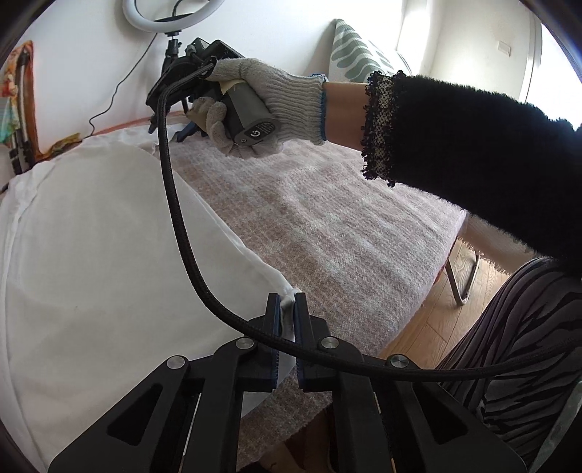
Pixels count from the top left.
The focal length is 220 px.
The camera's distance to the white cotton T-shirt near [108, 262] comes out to 5.1 inches.
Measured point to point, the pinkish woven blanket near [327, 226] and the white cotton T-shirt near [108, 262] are 7.4 inches apart.
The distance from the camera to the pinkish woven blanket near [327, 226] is 7.9 inches.
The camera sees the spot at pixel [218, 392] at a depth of 2.0 inches.
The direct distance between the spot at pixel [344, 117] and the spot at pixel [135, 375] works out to 8.6 inches.
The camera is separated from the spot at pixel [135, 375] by 3.2 inches.
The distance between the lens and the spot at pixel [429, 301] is 24.8 inches.
